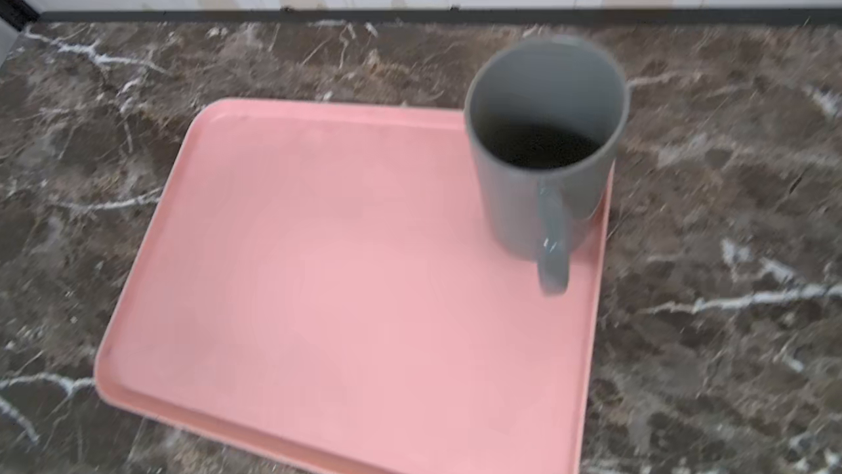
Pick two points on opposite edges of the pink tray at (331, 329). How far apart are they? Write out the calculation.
Physical size ≈ 27.4 cm
Edges: (320, 473), (436, 110)
Size in pixels = √((436 − 320)² + (473 − 110)²) = 381 px
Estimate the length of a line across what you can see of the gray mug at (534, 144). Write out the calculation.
Physical size ≈ 12.4 cm
Edges: (504, 247), (567, 37)
Size in pixels = √((567 − 504)² + (247 − 37)²) = 219 px
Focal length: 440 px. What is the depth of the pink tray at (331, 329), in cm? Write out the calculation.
Depth = focal length × physical size / size in pixels = 440 × 27.4 / 381 = 31.6 cm
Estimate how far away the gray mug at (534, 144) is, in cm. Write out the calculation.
Depth = focal length × physical size / size in pixels = 440 × 12.4 / 219 = 24.9 cm
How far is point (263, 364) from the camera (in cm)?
33.8
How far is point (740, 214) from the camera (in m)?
0.29
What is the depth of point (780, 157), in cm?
30.1
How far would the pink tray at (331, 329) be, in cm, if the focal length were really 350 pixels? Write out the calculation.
Depth = focal length × physical size / size in pixels = 350 × 27.4 / 381 = 25.2 cm
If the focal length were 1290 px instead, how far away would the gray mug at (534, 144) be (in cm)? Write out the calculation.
Depth = focal length × physical size / size in pixels = 1290 × 12.4 / 219 = 73.0 cm
